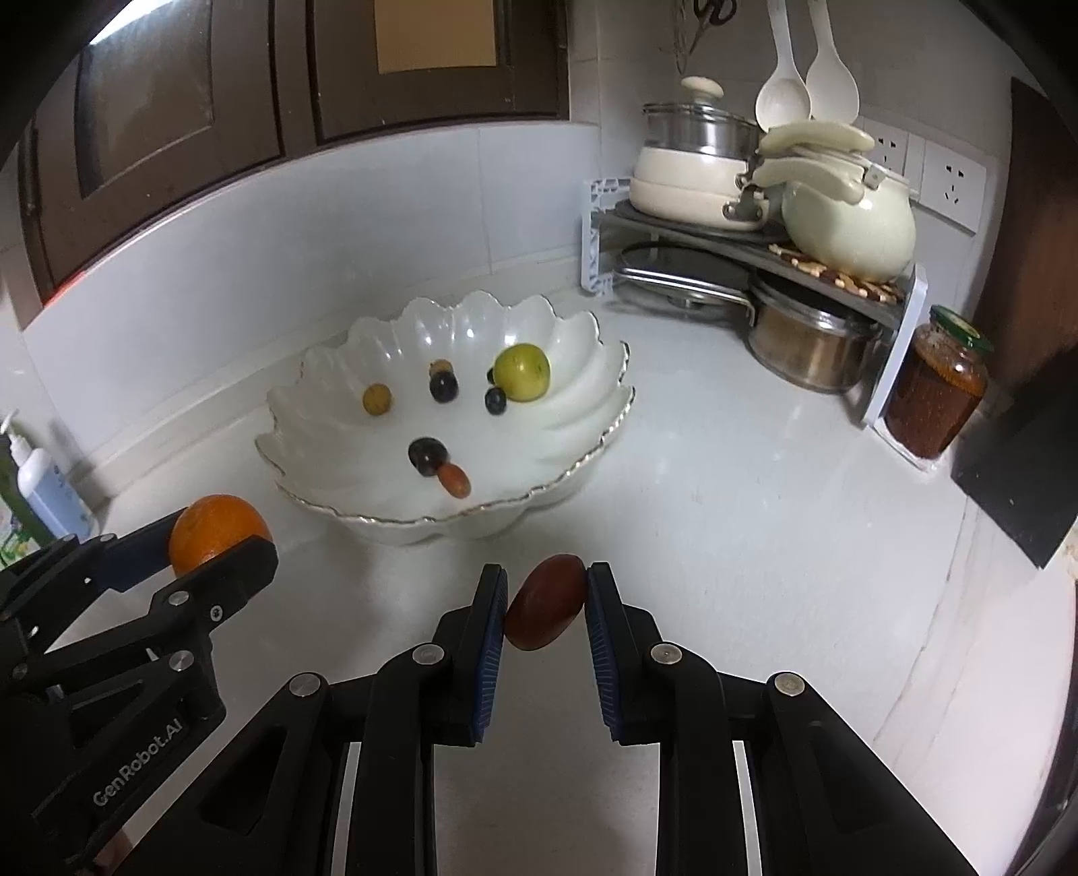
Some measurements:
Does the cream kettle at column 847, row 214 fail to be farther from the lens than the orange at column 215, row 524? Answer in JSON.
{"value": "no"}
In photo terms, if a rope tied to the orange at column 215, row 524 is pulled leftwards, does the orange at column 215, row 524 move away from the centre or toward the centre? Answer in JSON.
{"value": "away from the centre"}
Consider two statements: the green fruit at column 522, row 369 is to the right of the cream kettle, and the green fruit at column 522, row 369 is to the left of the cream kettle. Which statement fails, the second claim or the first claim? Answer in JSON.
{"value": "the first claim"}
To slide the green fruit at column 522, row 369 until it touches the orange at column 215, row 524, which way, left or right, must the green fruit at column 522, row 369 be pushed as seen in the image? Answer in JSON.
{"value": "left"}
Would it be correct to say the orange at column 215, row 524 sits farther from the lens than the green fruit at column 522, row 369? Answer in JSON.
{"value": "no"}
